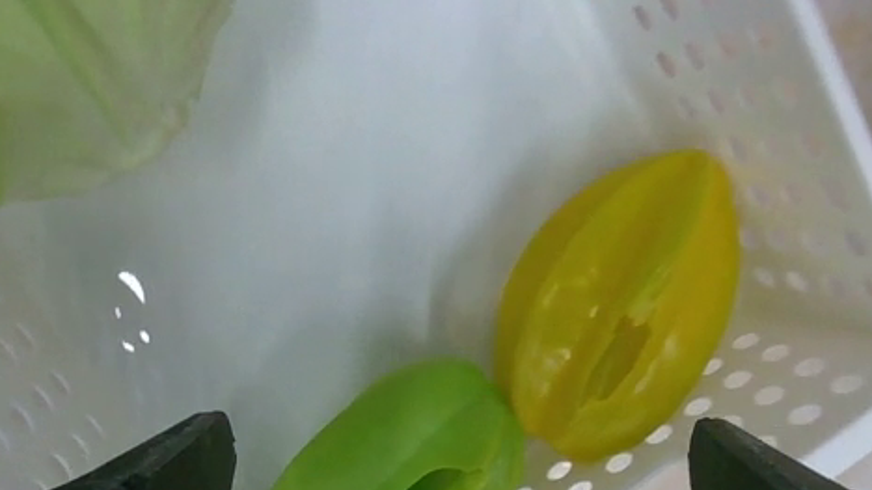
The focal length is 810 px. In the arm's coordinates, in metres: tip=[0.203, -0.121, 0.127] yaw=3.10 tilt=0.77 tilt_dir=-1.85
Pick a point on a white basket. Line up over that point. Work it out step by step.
White basket: pixel (844, 207)
Where the gripper would land: (392, 369)
Offset right in the image ≈ 0.108 m
Offset up in the image ≈ 0.046 m
Image right, in the arm's axes = (cos(yaw), sin(yaw)) = (cos(3.10), sin(3.10)) = (-0.999, 0.042)
Image up, in the arm's axes = (-sin(yaw), cos(yaw)) = (-0.042, -0.999)
Move = offset right × image right + offset up × image up = 0.108 × (-0.999, 0.042) + 0.046 × (-0.042, -0.999) = (-0.110, -0.041) m
Goal = tip + move = (0.203, -0.121) + (-0.110, -0.041) = (0.093, -0.162) m
Length of the move = √((-0.110)² + (-0.041)²) = 0.117 m
Lined up to begin with (within 0.02 m)? 0.117 ≥ 0.02, so no
